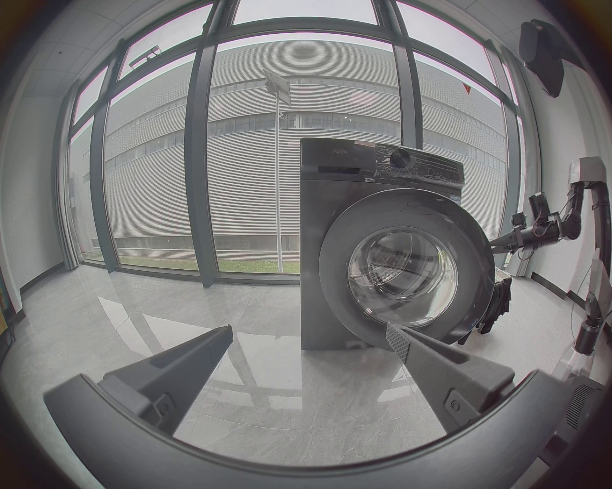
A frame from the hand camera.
Input: From pixel <346, 244>, how far is pixel <245, 168>, in centimeters?
Output: about 93.3 centimeters
Input: how far away is pixel <300, 95> from pixel <387, 153>
(Unit: centimeters)
Output: about 90.0 centimeters
Input: How far away from the viewer does pixel <300, 95> sit, in centimeters?
Output: about 86.9 centimeters
